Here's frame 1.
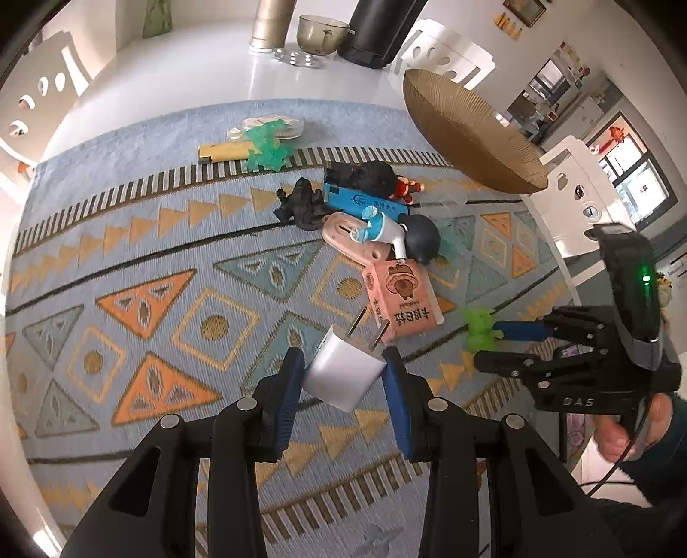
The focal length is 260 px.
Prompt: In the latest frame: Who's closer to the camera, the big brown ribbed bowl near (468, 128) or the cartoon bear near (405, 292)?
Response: cartoon bear

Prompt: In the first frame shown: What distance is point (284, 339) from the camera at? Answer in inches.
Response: 6.5

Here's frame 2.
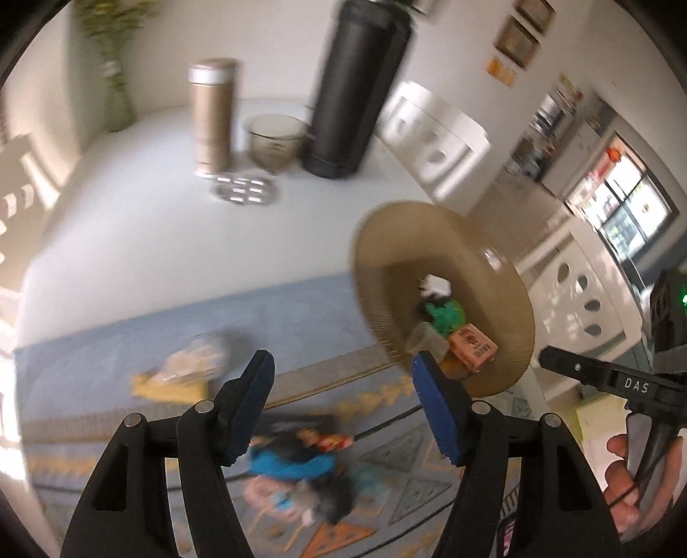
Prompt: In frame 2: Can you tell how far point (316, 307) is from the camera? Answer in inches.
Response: 11.8

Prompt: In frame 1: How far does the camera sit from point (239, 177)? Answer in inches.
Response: 8.0

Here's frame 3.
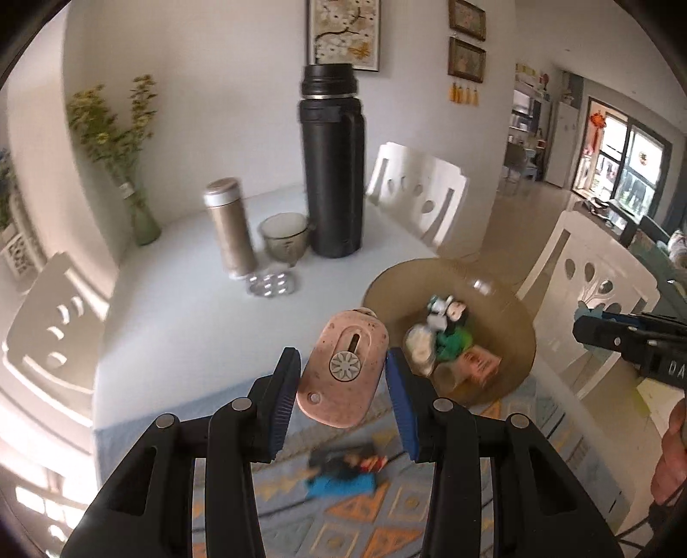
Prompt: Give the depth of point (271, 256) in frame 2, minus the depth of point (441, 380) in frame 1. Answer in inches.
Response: 5.4

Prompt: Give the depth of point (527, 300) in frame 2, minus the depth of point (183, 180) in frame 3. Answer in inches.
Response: -14.4

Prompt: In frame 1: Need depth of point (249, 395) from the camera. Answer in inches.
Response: 5.7

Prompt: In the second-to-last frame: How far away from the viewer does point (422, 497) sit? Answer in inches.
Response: 8.1

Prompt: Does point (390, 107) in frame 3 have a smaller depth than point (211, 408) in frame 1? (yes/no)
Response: No.

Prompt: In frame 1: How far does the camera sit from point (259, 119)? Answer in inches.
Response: 8.4

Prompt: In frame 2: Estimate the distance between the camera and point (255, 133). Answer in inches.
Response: 13.4

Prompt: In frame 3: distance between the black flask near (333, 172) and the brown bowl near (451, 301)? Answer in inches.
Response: 11.7

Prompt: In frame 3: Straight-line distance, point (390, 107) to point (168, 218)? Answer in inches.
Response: 34.8

